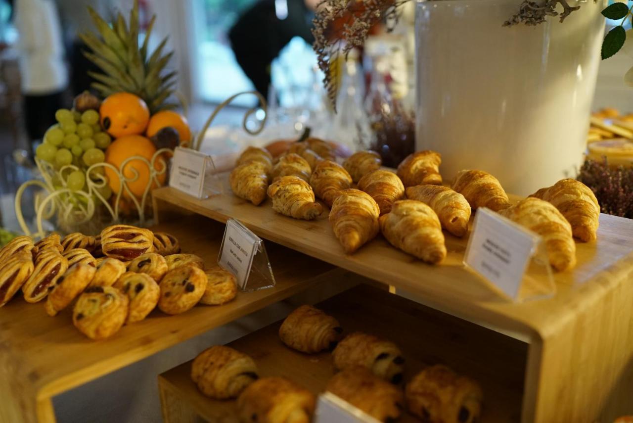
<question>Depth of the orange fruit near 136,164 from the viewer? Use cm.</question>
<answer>127.7cm.</answer>
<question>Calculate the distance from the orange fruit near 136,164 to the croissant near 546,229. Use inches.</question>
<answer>26.1in.</answer>
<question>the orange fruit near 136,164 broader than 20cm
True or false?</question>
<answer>False.</answer>
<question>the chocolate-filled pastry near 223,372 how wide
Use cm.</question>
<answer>5.2cm.</answer>
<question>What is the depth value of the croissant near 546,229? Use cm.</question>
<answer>82.9cm.</answer>
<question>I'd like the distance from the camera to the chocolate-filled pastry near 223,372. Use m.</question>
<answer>0.857m.</answer>
